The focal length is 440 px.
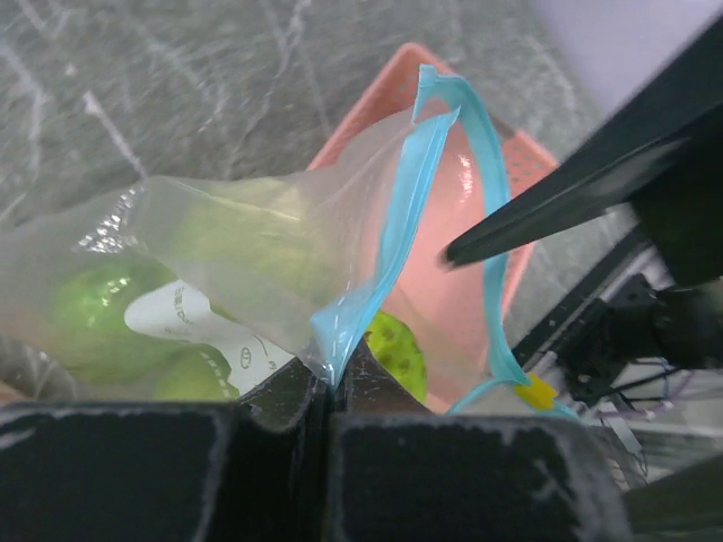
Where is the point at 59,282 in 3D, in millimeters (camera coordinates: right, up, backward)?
(-217, -6, -315)

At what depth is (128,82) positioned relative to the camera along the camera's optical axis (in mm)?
398

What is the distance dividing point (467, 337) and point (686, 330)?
0.741 feet

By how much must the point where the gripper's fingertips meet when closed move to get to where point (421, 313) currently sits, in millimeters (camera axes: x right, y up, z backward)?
(52, -16, -238)

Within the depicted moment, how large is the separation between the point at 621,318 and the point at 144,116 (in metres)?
0.547

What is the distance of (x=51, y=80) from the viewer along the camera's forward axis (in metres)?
0.374

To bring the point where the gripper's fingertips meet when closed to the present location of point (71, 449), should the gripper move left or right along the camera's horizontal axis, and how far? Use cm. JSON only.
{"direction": "left", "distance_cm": 2.2}

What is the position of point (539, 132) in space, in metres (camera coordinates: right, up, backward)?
(0.239, 0.189, -0.587)

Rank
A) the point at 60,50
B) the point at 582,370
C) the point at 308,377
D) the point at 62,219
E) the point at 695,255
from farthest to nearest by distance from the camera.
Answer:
the point at 582,370
the point at 60,50
the point at 62,219
the point at 695,255
the point at 308,377

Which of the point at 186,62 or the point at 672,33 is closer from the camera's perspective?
the point at 186,62

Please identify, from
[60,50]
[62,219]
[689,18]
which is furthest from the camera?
[689,18]

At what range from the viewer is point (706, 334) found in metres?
0.411

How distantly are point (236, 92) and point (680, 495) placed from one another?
1.478ft

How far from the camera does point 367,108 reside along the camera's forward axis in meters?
0.422

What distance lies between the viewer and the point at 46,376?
12.68 inches

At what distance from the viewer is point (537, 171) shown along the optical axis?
0.459 m

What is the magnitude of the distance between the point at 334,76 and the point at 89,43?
23.5cm

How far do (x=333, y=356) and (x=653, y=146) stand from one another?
0.098 meters

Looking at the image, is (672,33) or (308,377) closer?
(308,377)

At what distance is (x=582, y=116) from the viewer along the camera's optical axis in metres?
0.632

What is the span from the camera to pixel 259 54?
45.6 cm

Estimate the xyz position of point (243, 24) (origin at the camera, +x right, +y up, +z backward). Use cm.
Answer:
(-12.2, 26.1, -45.8)

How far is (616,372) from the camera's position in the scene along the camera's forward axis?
0.518 meters

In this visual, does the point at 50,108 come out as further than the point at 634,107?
Yes

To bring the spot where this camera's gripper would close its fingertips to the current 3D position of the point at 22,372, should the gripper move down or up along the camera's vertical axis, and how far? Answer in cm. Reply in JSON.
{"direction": "down", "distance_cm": 5.3}

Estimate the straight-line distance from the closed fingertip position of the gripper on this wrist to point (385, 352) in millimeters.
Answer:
44

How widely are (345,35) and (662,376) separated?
0.559m
